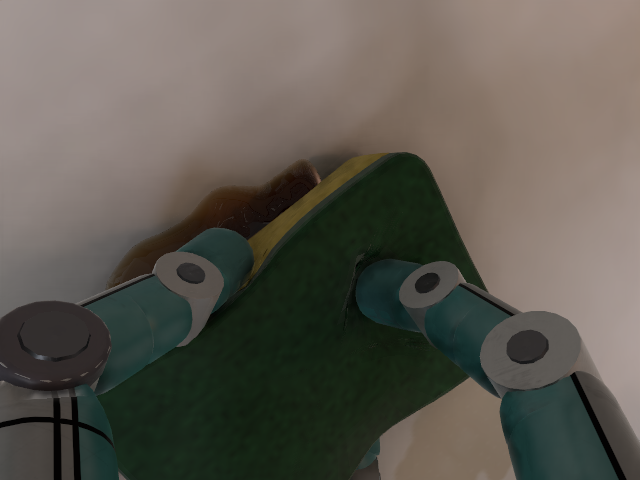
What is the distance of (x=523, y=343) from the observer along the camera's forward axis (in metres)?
0.070

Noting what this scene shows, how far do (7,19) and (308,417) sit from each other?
10.9cm

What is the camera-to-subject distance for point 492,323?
7.6 cm

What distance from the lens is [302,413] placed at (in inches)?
4.19

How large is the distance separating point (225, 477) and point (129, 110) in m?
0.087

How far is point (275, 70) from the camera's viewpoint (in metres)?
0.124

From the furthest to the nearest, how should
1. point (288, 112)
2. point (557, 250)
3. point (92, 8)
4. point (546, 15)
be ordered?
point (557, 250), point (546, 15), point (288, 112), point (92, 8)

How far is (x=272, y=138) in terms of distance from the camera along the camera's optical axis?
0.126 m

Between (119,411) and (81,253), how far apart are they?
41 millimetres

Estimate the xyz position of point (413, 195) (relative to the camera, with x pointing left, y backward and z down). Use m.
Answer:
(-0.023, -0.111, -0.011)

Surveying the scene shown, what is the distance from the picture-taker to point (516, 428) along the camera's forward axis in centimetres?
6.2

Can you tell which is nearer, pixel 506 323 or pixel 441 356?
pixel 506 323

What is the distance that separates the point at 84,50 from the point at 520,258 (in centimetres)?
15.5

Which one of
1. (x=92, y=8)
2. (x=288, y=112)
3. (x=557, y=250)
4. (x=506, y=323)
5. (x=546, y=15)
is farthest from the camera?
(x=557, y=250)

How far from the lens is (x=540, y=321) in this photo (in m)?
0.071

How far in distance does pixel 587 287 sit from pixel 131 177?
0.181 metres

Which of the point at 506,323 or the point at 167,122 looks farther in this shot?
the point at 167,122

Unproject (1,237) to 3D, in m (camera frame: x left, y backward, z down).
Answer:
(0.072, -0.104, -0.001)

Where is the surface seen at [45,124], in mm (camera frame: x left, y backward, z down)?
(62, -104, -26)

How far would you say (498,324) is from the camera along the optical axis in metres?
0.076

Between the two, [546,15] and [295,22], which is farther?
[546,15]

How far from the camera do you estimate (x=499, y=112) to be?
0.158 meters
